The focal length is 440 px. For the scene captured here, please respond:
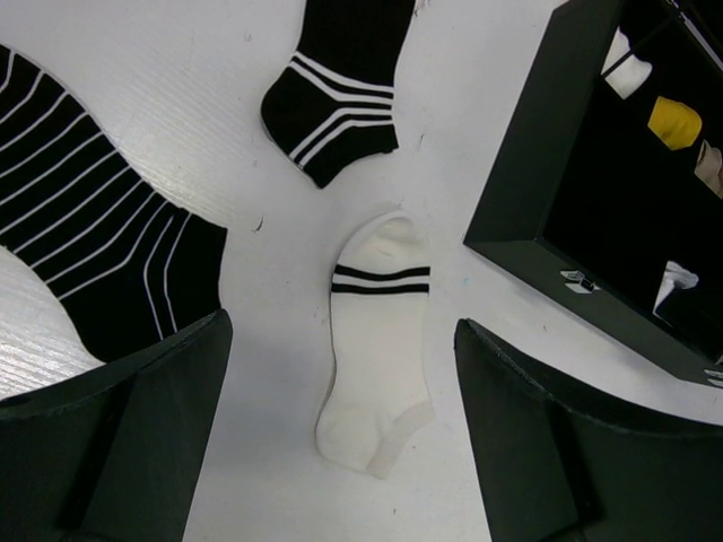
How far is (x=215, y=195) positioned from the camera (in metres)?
0.278

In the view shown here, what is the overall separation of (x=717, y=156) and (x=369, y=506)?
1.560 ft

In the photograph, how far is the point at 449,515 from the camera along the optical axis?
367mm

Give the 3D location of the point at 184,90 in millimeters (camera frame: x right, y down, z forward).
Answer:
(-107, -112, 268)

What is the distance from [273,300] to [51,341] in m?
0.127

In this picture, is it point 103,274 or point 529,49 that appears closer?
point 103,274

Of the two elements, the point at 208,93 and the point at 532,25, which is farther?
the point at 532,25

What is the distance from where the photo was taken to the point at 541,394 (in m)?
0.084

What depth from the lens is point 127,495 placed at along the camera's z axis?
8.5cm

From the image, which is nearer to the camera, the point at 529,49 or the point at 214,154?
the point at 214,154

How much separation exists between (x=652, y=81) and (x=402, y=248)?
28.5 centimetres

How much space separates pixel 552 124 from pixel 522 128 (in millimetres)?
35

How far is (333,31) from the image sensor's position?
30.4 centimetres

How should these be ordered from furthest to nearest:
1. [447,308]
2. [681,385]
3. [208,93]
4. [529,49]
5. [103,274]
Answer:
[681,385] > [529,49] > [447,308] > [208,93] > [103,274]

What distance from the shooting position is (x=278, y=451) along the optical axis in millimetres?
301

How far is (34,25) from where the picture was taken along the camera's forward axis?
0.235 metres

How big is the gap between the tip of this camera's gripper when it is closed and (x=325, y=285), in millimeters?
164

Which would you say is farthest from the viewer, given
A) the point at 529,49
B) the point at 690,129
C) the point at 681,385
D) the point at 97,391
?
the point at 681,385

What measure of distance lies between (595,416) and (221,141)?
26.5 cm

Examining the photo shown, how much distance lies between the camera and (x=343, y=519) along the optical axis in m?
0.324

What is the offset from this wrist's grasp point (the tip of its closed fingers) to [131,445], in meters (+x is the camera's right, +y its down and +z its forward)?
(-0.039, 0.016, -0.063)

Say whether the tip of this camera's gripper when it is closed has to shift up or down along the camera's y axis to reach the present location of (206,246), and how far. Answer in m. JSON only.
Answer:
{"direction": "up", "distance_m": 0.034}

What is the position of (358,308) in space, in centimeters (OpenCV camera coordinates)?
(-0.1, 2.5, 32.0)

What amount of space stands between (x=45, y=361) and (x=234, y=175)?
15.1 cm

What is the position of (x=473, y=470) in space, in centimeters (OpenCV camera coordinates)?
(9.8, 16.8, 37.7)

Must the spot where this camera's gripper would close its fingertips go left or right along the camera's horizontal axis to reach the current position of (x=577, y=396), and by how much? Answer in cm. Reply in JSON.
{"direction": "right", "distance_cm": 4.7}

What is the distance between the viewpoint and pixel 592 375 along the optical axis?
0.439 m
